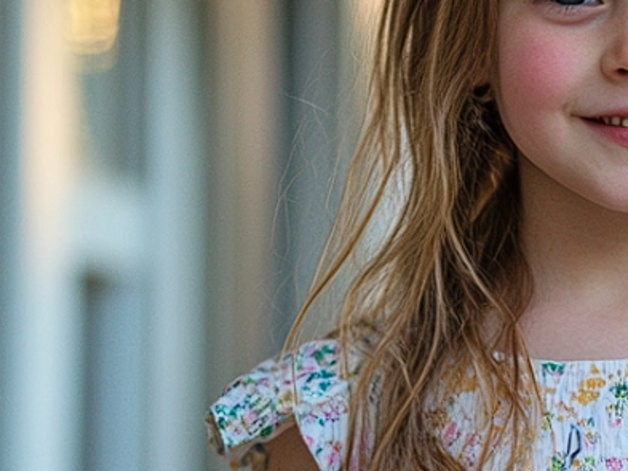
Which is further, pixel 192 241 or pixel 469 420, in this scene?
pixel 192 241

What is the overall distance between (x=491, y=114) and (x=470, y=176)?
0.16ft

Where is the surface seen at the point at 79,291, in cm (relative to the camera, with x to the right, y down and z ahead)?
(-40, 9, 298)

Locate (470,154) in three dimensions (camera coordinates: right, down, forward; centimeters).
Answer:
(12, -6, 128)

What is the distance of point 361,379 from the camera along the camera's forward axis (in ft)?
3.96

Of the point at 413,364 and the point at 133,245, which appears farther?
the point at 133,245

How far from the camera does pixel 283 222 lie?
3.83 m

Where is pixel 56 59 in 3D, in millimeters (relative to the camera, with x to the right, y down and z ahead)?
(-385, -265, 2616)

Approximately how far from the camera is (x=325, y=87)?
3.92 metres

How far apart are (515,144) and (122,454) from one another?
74.1 inches

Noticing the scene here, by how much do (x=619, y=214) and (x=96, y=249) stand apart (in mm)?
1812

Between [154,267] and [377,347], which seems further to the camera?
[154,267]

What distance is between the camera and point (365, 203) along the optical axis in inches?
54.9

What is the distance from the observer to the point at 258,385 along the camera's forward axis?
1252mm

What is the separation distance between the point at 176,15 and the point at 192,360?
65 centimetres

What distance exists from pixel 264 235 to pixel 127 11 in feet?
2.66

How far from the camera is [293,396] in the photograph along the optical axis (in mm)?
1231

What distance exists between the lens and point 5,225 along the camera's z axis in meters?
2.51

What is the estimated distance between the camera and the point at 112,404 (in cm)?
300

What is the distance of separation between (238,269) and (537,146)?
8.16ft

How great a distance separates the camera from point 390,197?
1.37 meters
